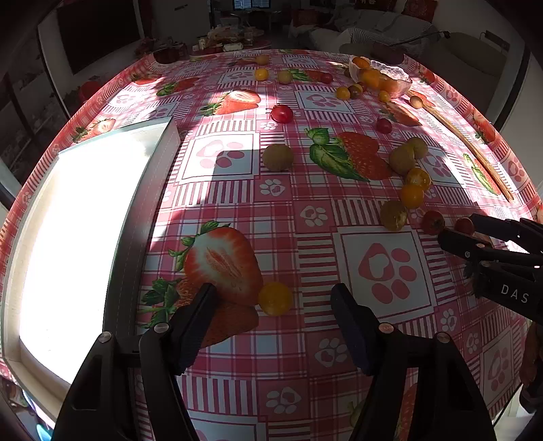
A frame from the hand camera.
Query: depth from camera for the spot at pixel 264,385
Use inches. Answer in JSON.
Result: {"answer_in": 3.7}
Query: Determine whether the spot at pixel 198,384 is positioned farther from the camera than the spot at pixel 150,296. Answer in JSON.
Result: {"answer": false}
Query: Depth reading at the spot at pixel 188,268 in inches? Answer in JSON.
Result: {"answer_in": 5.1}
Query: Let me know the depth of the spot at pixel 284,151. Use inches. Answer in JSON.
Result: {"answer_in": 6.2}
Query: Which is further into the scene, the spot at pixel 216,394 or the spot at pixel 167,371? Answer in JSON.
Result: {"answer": "spot at pixel 216,394"}
